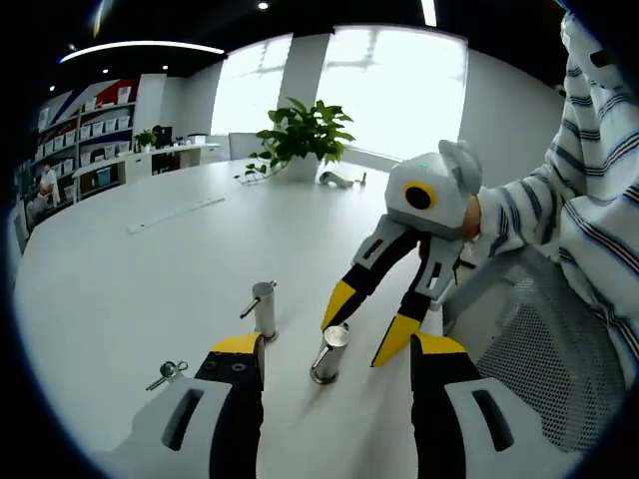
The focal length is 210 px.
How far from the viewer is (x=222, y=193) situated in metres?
0.58

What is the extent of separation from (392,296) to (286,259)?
17.7 centimetres

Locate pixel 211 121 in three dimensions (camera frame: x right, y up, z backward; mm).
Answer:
(-2440, 2447, -3163)

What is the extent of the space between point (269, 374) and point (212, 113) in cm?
463.5

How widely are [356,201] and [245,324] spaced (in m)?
0.61

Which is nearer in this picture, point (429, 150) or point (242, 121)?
point (429, 150)

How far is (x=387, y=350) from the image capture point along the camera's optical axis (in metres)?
0.14

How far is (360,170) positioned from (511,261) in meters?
1.55

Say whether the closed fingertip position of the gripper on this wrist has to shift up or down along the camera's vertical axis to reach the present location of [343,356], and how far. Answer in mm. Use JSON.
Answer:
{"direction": "down", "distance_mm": 59}

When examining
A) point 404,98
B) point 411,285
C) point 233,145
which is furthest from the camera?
point 404,98

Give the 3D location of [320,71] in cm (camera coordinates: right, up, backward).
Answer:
(-16.6, 225.9, -207.9)

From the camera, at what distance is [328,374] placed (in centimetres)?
16.1

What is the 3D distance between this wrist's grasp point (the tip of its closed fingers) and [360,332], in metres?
0.13

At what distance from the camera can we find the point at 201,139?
2828 mm

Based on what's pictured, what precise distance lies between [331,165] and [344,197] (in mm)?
931

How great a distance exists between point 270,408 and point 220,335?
0.310ft

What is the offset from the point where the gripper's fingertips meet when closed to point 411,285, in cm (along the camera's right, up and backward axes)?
(6.4, 2.2, -5.6)

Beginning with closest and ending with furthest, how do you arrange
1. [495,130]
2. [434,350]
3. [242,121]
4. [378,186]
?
[434,350] < [378,186] < [495,130] < [242,121]

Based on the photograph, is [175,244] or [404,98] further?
[404,98]

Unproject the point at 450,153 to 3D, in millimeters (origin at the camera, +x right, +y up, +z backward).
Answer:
(101, 78, -150)

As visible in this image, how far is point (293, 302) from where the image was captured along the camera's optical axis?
255 millimetres

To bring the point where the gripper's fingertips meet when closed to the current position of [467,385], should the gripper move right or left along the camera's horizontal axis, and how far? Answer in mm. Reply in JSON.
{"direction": "right", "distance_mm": 45}

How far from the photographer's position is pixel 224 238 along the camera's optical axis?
0.36 metres

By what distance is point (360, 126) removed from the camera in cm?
224.7

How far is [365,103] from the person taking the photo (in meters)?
2.11

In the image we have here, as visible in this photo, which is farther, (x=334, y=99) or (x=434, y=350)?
(x=334, y=99)

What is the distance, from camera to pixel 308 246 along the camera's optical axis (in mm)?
386
